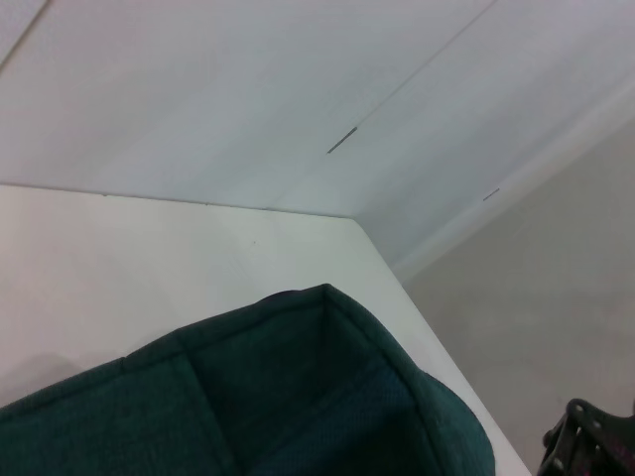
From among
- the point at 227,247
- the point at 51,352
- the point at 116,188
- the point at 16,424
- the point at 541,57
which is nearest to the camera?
the point at 16,424

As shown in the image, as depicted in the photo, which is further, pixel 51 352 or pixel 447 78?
pixel 447 78

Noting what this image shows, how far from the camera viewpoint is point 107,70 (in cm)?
37.7

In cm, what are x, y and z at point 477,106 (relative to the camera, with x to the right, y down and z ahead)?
(21.3, -17.2, 78.0)

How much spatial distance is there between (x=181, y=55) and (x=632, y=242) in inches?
52.32

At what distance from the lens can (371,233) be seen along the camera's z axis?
1028mm

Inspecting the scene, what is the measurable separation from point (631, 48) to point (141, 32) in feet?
2.657

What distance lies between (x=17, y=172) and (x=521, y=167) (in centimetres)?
99.9

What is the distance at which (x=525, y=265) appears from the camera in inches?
59.35

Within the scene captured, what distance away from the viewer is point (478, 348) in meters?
1.567

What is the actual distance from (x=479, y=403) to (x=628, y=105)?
29.29 inches

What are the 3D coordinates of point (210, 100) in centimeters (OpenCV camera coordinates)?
(-7.6, -10.6, 45.9)

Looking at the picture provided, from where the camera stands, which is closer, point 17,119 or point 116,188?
point 17,119

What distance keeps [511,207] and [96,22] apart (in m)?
1.315

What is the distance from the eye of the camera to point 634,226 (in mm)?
1420

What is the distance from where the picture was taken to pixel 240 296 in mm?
557

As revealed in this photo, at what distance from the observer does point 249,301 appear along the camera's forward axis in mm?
561

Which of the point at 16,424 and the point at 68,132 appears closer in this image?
the point at 16,424

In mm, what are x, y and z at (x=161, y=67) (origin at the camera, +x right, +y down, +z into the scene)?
(-98, -114, 400)

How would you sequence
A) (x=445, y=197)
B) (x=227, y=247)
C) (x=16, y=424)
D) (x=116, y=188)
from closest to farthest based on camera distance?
1. (x=16, y=424)
2. (x=116, y=188)
3. (x=227, y=247)
4. (x=445, y=197)

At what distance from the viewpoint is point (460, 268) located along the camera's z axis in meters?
1.563

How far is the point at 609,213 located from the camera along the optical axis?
1.434 metres

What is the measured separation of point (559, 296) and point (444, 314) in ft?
0.929
